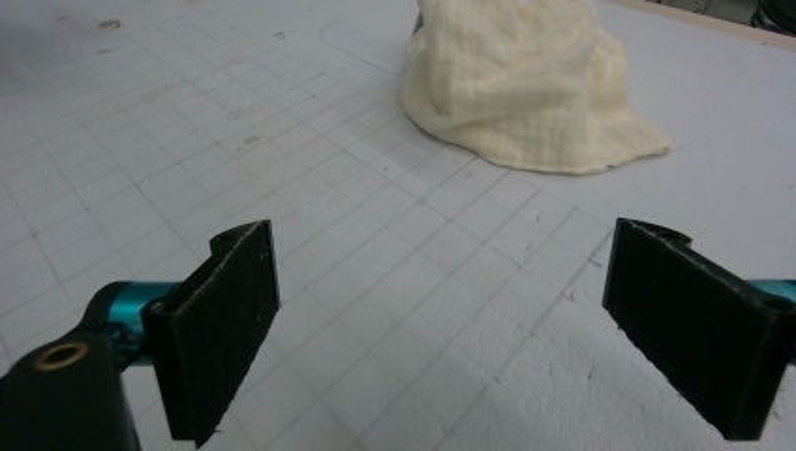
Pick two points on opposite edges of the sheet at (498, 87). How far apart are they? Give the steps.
Physical size ≈ 13.6 cm
Opposite edges: (400, 87), (626, 87)
Size in the image = 626 - 400 = 226 px
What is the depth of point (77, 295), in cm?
16.8
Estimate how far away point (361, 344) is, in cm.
15.1
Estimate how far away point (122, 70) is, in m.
0.299
